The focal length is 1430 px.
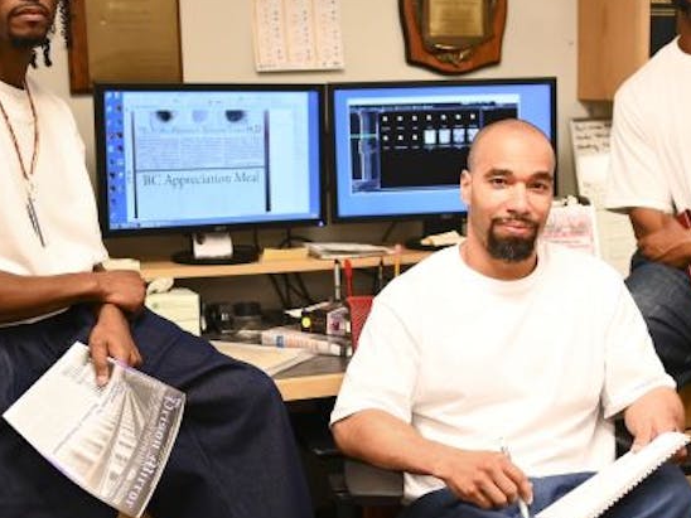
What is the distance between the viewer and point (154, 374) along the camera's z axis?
2.38 metres

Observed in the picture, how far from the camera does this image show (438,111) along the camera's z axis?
127 inches

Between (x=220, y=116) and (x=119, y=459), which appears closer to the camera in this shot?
(x=119, y=459)

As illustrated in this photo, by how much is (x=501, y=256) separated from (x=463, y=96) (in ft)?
3.42

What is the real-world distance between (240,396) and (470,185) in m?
0.52

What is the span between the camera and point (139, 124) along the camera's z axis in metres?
2.97

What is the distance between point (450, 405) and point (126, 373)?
1.69ft

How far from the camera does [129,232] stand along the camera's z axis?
2.99m

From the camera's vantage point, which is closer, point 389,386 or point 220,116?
point 389,386

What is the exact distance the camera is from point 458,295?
7.38 feet

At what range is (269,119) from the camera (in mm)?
3078

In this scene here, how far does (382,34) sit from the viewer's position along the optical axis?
11.1 ft

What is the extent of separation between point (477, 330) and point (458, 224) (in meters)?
1.11

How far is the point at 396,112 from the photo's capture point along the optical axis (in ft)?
10.5

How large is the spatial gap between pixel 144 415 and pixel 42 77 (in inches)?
43.0

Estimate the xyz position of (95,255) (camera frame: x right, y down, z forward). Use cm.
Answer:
(-42, 0, 245)

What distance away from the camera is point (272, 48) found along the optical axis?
10.8 feet

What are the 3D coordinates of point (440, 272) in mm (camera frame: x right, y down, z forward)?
(152, 22, 2279)

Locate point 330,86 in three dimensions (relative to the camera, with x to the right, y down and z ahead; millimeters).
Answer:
(-29, -372, 3138)

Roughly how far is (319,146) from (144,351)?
882 mm
